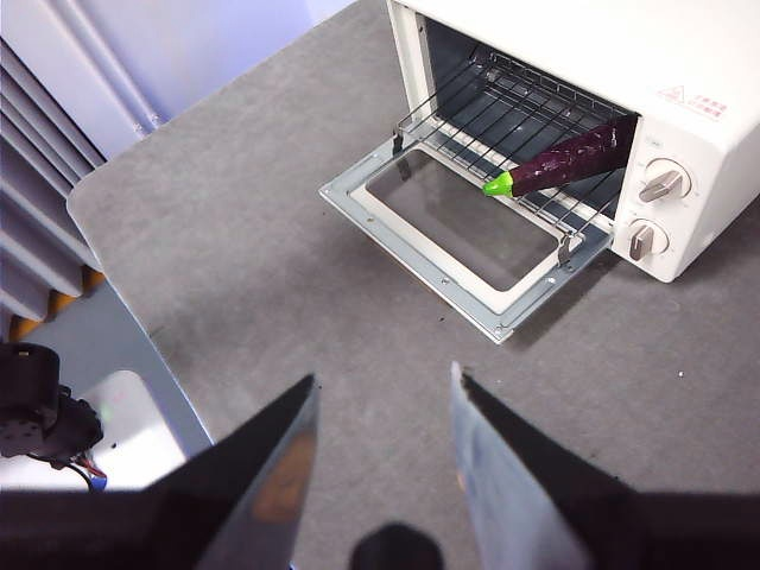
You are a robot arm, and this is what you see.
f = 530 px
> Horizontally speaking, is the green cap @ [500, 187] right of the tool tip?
Yes
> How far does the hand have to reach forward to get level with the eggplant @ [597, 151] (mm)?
About 397 millimeters
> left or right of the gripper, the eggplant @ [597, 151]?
Right
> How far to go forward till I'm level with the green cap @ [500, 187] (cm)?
About 41.1 centimeters
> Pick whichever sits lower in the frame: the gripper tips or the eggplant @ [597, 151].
The gripper tips
